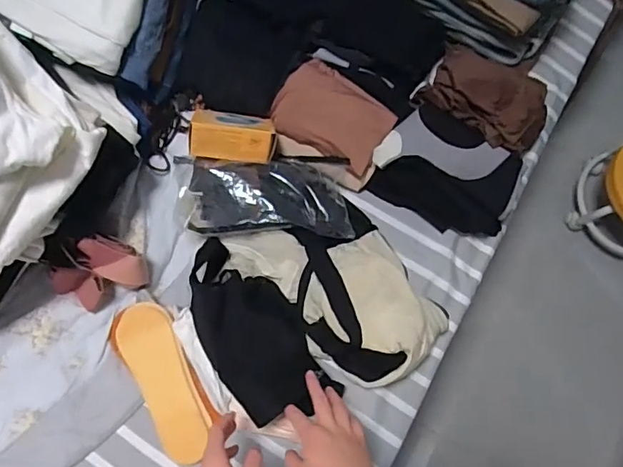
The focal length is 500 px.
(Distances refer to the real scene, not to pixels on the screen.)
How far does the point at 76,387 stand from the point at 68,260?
0.164 m

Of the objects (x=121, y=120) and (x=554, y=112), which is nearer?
(x=121, y=120)

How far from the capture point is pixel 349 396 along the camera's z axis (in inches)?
26.90

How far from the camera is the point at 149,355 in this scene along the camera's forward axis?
2.147ft

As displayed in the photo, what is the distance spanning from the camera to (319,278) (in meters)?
0.688

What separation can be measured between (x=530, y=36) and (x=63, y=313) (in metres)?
0.792

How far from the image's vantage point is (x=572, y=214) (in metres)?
1.272

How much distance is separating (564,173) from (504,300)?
1.193ft

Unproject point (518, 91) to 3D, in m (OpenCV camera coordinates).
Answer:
(0.307, -0.212, 0.742)

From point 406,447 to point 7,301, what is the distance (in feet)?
3.155

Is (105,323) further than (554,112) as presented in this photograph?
No

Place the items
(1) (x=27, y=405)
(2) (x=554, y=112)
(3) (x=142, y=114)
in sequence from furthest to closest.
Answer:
(2) (x=554, y=112) → (3) (x=142, y=114) → (1) (x=27, y=405)

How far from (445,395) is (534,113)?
74.4cm

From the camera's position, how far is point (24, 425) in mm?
619

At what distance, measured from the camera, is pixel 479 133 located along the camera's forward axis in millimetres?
724

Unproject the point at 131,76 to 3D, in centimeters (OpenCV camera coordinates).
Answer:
(-24.6, -21.4, 68.1)

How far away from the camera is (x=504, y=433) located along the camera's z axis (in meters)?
1.128

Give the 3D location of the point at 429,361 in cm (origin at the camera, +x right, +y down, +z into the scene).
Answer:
(16.4, 17.9, 69.7)

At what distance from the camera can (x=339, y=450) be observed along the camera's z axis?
0.478 m

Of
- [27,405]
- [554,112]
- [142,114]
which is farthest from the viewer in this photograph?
[554,112]

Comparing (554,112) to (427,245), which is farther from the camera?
(554,112)

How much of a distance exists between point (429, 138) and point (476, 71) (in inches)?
4.83

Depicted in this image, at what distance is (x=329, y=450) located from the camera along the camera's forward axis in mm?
477
